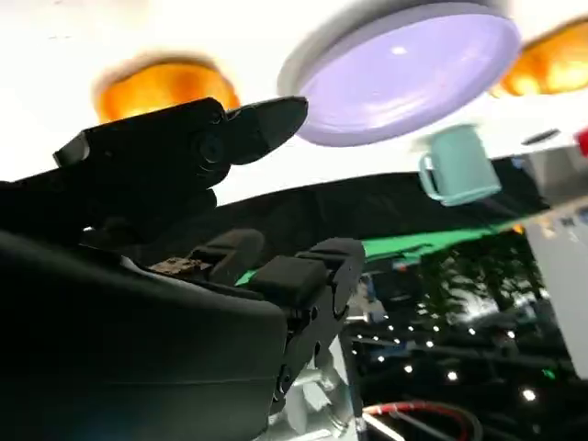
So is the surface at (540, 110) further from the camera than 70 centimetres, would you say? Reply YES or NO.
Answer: NO
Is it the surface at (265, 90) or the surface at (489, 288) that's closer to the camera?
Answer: surface at (265, 90)
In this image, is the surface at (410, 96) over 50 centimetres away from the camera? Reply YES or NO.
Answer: NO
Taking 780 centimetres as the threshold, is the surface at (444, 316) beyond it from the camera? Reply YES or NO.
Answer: NO
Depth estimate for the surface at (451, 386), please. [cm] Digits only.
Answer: 423.8
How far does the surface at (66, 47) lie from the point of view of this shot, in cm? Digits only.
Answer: 21.7
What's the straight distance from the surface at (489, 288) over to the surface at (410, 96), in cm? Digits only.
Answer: 426.5
